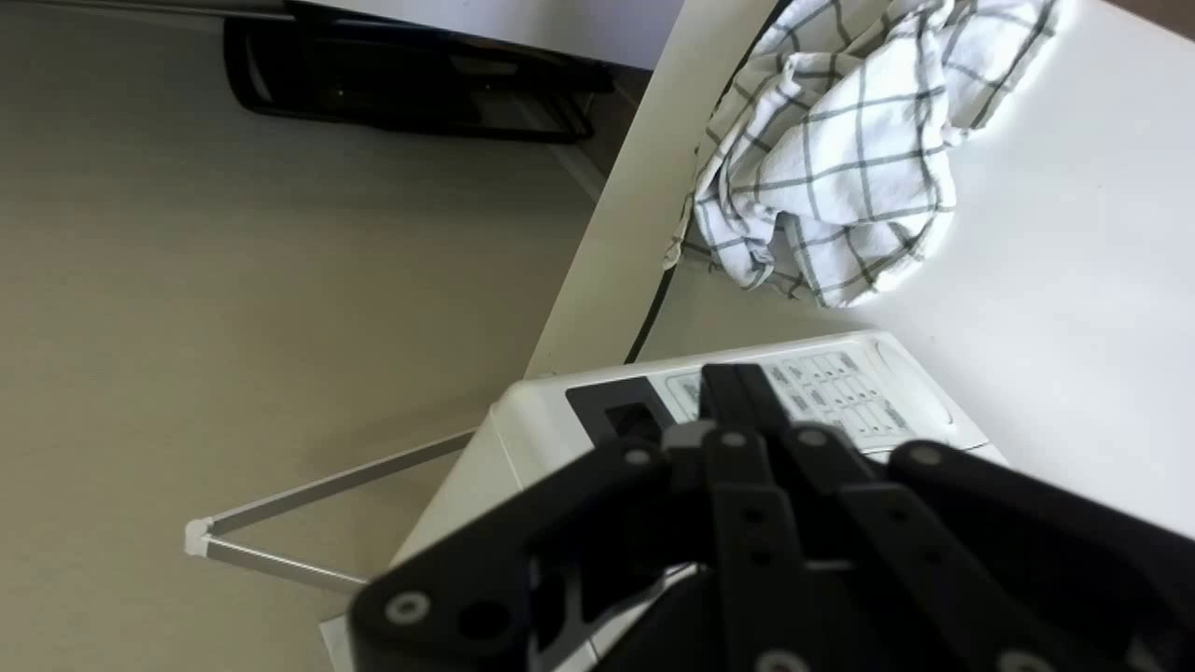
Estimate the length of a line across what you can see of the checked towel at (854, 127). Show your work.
Actual size ≈ 17.4 cm
Opposite edges: (742, 66), (952, 181)
Size in pixels = √((952 - 742)² + (181 - 66)²) = 239 px
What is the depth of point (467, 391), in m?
1.174
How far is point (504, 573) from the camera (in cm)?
9.2
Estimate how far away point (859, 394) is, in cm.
39.6
